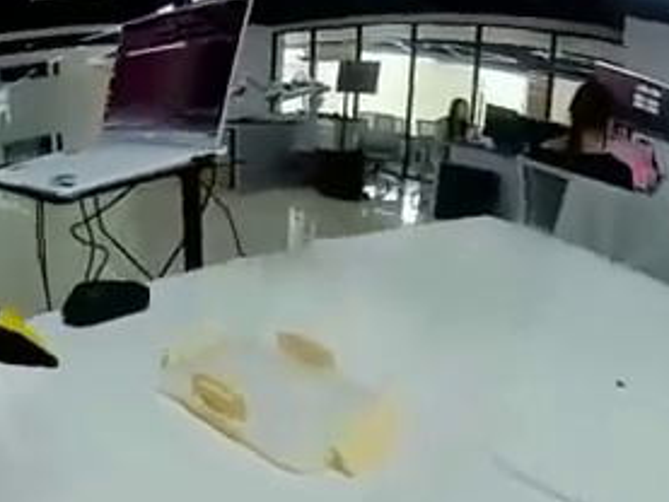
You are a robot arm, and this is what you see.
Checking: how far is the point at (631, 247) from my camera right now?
approximately 100.1 cm
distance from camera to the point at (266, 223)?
approximately 377.4 cm
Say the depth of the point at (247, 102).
approximately 539.4 cm
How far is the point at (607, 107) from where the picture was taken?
approximately 174.5 cm
